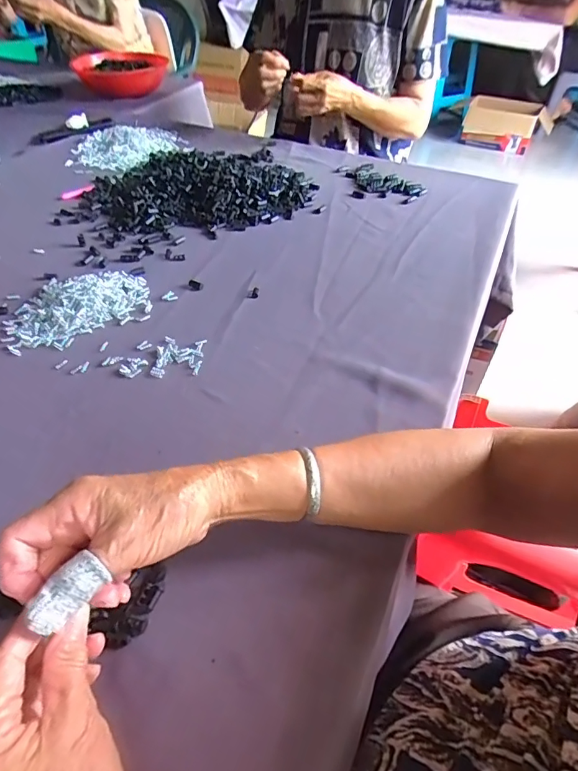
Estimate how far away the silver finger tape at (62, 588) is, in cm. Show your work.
Edges: (27, 629), (100, 560)
Actual span: about 5.3 cm
Span in the image = sqrt((100 - 27)^2 + (629 - 560)^2) = 100 px
Focal length: about 460 px
Depth = focal length * actual span / span in the image = 460 * 5.3 / 100 = 24.4 cm
